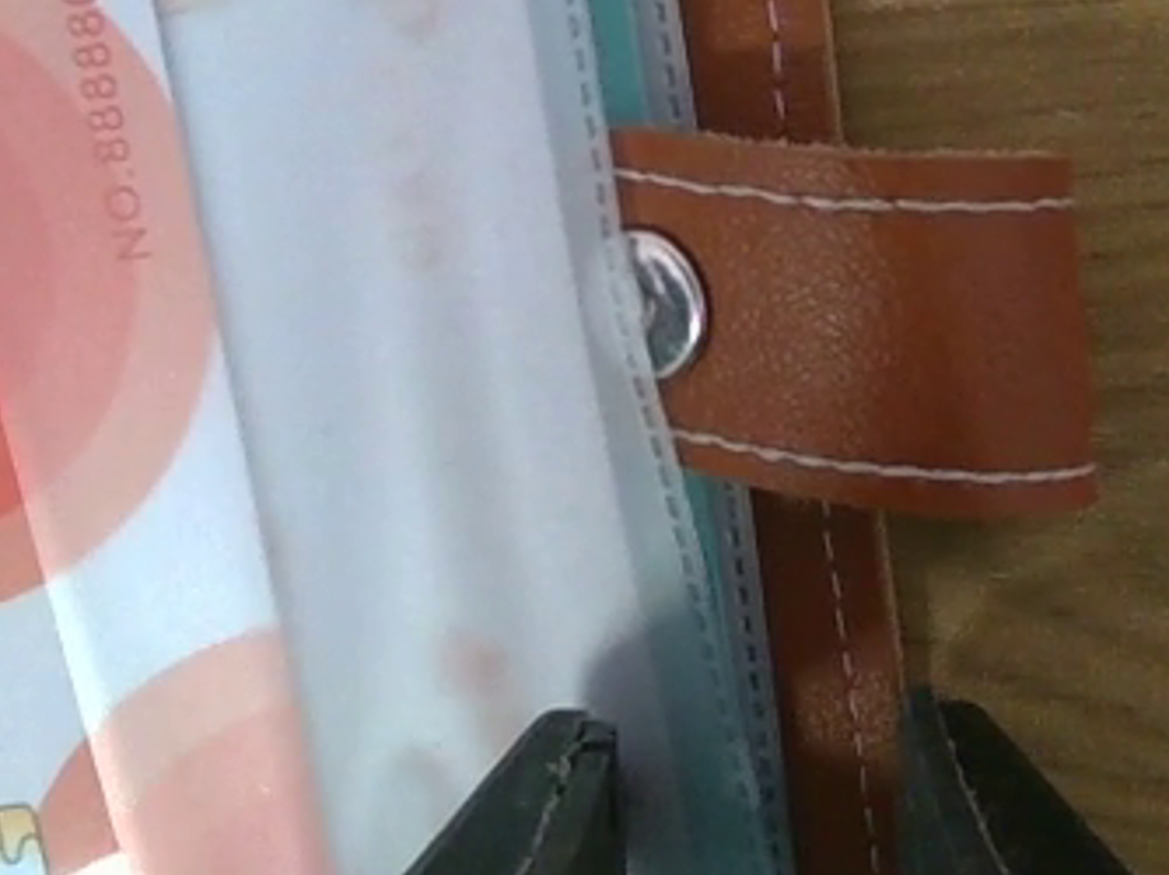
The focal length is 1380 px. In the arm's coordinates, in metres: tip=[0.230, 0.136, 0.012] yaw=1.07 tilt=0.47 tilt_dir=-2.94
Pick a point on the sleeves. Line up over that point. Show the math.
Sleeves: at (418, 309)
Going straight down, the gripper lands at: (761, 784)
Gap right in the picture: about -0.022 m
Gap up in the picture: about 0.034 m
Picture right, in the arm's axes = (cos(yaw), sin(yaw)) = (cos(1.07), sin(1.07)) = (0.480, 0.877)
Picture up, in the arm's axes = (-sin(yaw), cos(yaw)) = (-0.877, 0.480)
Move = gap right * picture right + gap up * picture up = -0.022 * (0.480, 0.877) + 0.034 * (-0.877, 0.480) = (-0.040, -0.003) m
New position = tip + move = (0.230, 0.136) + (-0.040, -0.003) = (0.190, 0.133) m
Distance to move = sqrt((-0.040)^2 + (-0.003)^2) = 0.040 m
Lined up already (within 0.02 m)? 0.040 >= 0.02, so no
